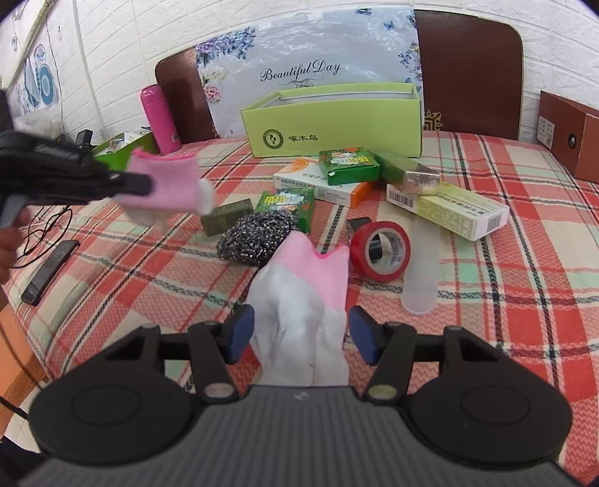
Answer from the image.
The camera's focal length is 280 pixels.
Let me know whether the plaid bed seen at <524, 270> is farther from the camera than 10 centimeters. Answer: yes
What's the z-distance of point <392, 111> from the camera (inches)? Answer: Somewhere near 13.3 inches.
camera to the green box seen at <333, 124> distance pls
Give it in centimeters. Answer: About 38.0 centimeters.
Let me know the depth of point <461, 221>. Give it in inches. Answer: It's about 8.1 inches away.
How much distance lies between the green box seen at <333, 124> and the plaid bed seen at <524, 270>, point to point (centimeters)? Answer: Just about 31.5 centimeters.
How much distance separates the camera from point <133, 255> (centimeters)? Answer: The camera is 30.7 centimeters from point <133, 255>.
